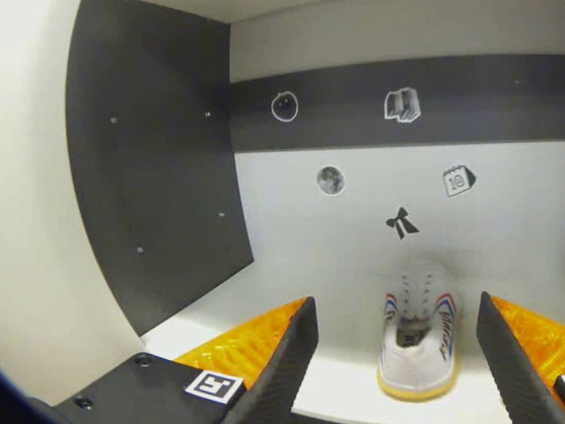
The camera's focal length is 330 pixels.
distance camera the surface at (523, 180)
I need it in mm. It's roughly 302 millimetres from the lens.
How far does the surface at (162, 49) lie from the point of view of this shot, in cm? It's roughly 33.6 centimetres from the lens.
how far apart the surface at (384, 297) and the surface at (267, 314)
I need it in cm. About 28.4 centimetres.
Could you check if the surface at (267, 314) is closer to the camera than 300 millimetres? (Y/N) Y
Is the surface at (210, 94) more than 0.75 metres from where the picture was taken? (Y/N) N
